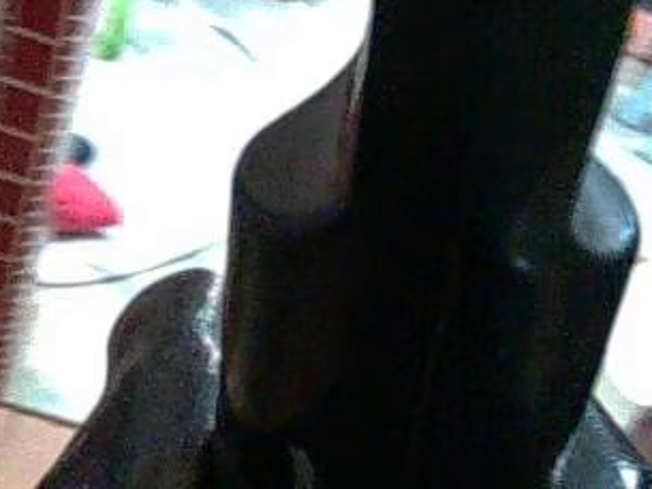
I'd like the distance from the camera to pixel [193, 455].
0.064 m

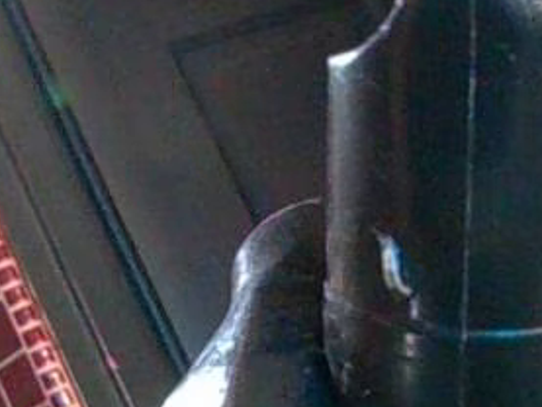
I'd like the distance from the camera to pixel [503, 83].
0.054 m

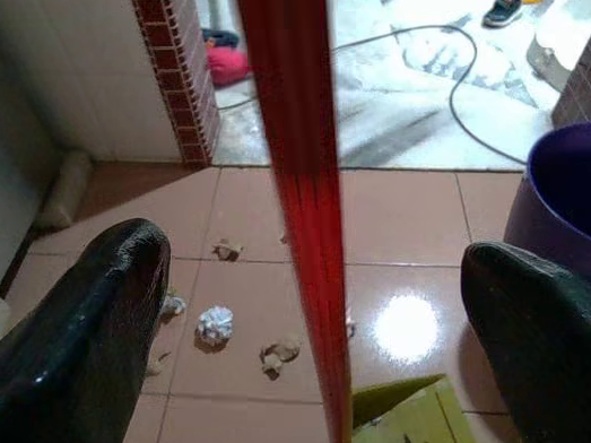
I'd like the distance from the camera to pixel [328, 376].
0.270 m

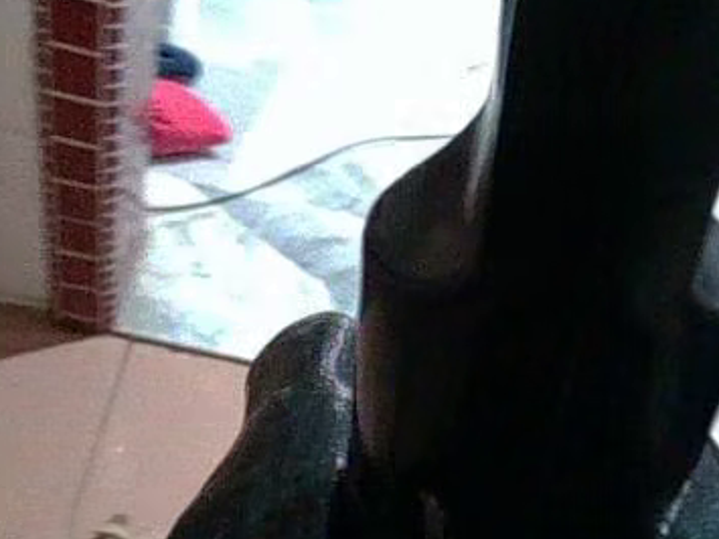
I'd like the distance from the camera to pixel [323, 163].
1.312 m

